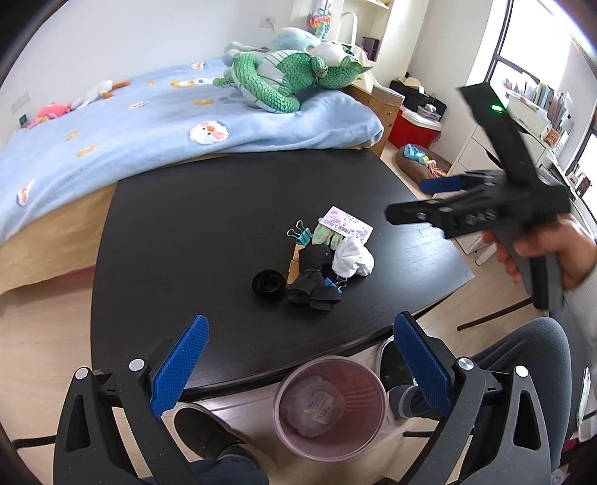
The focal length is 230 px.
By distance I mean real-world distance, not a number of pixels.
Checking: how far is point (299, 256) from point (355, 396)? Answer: 0.389 meters.
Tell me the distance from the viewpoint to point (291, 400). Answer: 0.471 meters.
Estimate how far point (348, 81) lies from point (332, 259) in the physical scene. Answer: 0.555 meters.
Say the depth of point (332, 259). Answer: 0.263 meters.
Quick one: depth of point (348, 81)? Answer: 0.503 meters.
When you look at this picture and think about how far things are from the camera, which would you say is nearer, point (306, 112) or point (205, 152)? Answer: Point (205, 152).
